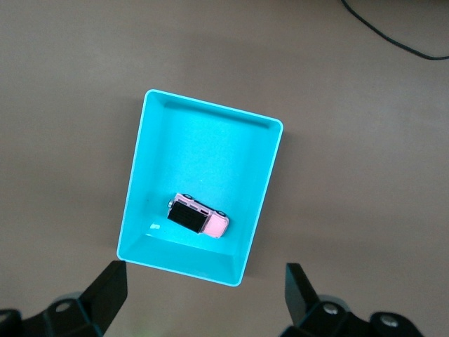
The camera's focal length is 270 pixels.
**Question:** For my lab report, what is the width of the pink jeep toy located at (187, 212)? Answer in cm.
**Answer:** 5.6 cm

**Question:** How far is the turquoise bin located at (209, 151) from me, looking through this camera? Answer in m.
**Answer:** 0.567 m

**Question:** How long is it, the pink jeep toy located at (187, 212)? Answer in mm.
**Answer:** 128 mm

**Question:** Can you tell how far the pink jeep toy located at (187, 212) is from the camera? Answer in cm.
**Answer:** 53.5 cm

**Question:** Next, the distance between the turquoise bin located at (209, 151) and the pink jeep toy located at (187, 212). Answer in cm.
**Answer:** 13.3 cm

